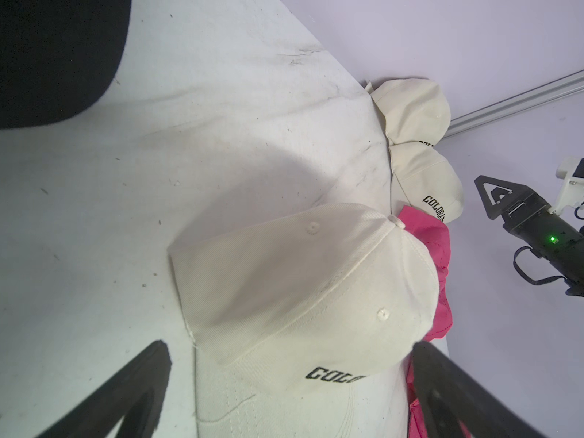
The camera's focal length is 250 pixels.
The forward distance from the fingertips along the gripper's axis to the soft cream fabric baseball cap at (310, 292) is 4cm.
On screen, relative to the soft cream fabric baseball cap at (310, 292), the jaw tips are lower.
